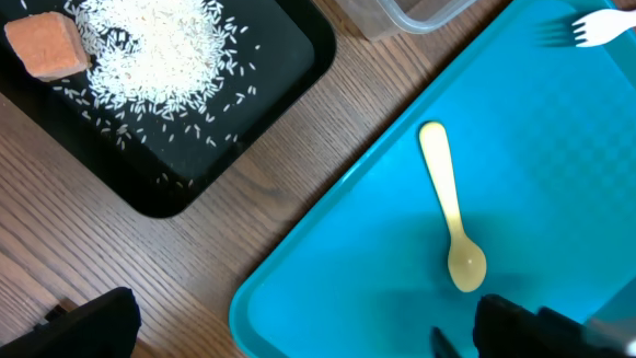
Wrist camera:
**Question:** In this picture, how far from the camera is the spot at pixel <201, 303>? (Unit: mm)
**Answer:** 307

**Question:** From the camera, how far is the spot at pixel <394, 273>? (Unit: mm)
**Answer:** 321

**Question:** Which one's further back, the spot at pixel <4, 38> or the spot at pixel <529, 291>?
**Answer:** spot at pixel <529, 291>

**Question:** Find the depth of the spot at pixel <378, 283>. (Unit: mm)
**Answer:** 321

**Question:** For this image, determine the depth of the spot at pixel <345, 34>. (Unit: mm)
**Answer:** 279

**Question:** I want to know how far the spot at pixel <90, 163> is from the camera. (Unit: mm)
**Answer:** 252

